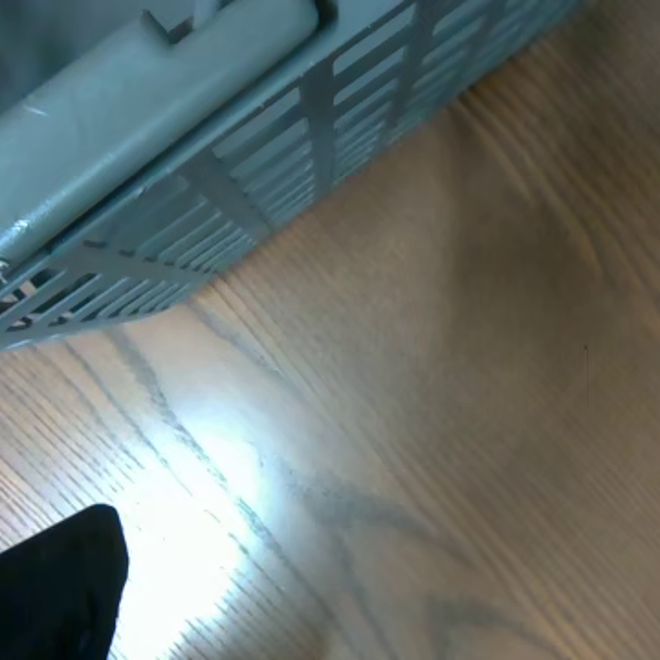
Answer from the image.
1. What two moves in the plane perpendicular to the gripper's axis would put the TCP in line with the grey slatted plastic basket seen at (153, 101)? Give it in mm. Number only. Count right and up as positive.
[-34, 65]
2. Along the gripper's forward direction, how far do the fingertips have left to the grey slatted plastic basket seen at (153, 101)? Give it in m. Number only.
0.016
